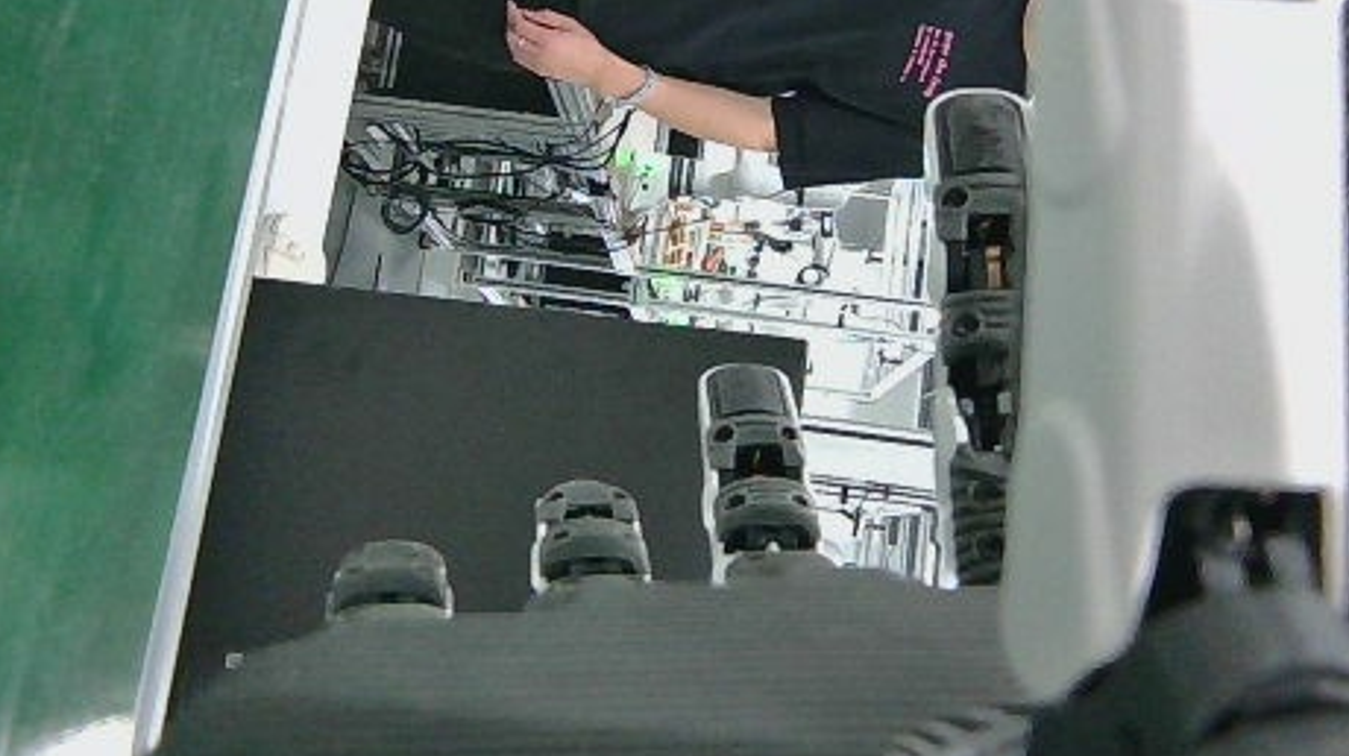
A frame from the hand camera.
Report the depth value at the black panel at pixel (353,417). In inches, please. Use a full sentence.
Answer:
The camera sees the black panel at pixel (353,417) at a depth of 24.9 in.
